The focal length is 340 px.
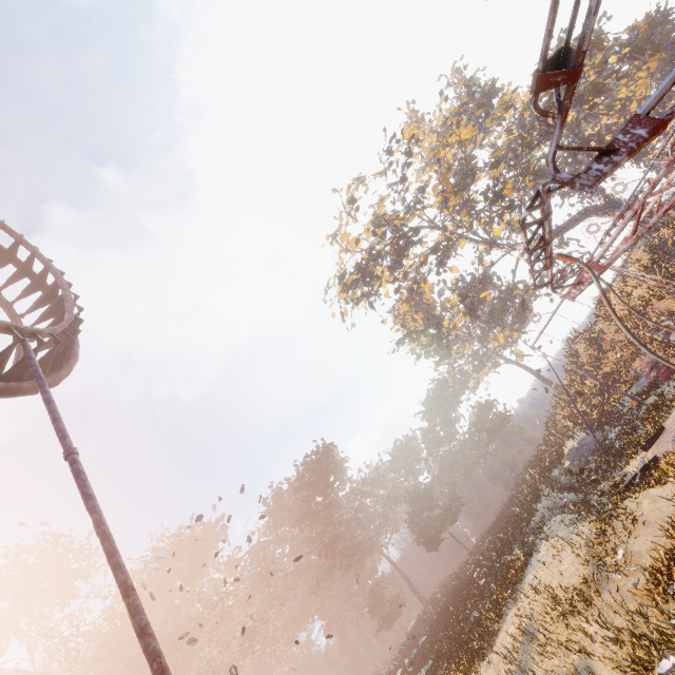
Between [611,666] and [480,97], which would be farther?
[480,97]

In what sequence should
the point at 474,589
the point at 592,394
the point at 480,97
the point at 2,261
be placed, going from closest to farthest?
1. the point at 2,261
2. the point at 474,589
3. the point at 592,394
4. the point at 480,97

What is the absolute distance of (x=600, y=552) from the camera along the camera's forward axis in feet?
29.6

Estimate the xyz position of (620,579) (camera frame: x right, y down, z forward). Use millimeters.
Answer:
(6817, 5827, 8125)

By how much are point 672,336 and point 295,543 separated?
68668 mm

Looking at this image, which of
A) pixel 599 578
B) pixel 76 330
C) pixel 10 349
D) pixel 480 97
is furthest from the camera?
pixel 480 97

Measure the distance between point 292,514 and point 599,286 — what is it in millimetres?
75184

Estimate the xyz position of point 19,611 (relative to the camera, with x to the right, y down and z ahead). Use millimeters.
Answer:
(-40102, 34516, 42562)

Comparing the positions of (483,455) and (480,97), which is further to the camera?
(483,455)

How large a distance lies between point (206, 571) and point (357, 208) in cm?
5881

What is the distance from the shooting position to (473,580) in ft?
75.6

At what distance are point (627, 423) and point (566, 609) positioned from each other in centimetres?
1367

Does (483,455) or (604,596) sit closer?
(604,596)

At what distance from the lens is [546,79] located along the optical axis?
4.93 ft

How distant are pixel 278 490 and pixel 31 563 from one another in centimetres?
3910

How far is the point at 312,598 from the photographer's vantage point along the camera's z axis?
64.0m

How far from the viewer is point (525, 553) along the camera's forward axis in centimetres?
1414

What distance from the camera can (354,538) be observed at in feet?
164

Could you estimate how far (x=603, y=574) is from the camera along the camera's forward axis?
854 centimetres

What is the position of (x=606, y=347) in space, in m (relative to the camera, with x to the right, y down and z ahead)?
(23.34, 0.87, 29.23)

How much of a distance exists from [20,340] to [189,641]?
11692 millimetres

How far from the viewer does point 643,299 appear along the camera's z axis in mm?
24453

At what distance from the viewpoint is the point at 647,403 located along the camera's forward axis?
16938 mm
